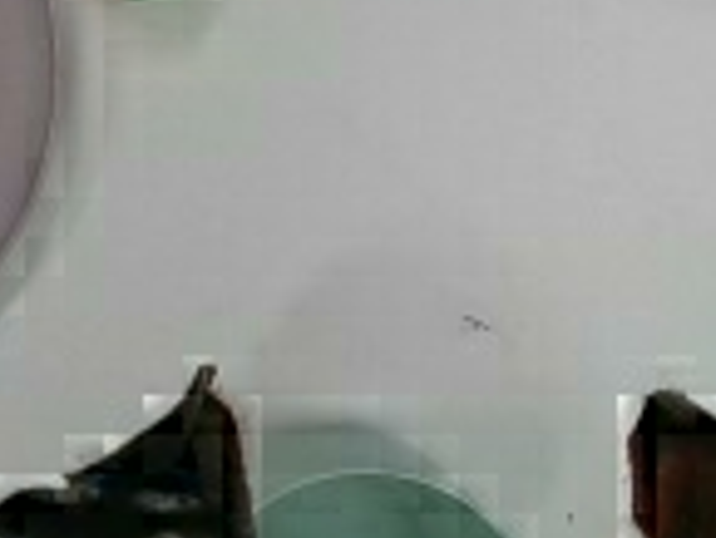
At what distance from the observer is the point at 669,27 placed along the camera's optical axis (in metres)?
0.60

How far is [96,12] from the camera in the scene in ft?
1.85

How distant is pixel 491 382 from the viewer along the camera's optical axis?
59.6 centimetres

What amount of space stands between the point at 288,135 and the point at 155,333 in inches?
3.57

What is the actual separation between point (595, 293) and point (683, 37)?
4.10 inches

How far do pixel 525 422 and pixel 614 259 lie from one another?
7.1 cm

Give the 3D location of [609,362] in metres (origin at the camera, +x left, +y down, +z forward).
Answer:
(-0.095, 0.035, 0.603)

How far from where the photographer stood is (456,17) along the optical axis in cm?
58.8

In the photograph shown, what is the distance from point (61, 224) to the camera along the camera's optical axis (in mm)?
567

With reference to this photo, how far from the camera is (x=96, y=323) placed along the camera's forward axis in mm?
572

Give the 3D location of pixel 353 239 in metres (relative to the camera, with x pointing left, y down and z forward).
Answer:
(0.002, -0.011, 0.585)

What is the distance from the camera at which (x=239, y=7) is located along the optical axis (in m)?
0.57

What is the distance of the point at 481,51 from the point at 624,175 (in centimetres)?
7.2

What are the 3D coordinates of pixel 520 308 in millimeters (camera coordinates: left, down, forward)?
(-61, 15, 597)

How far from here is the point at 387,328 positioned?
58.9 cm

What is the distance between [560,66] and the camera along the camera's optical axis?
1.954 ft
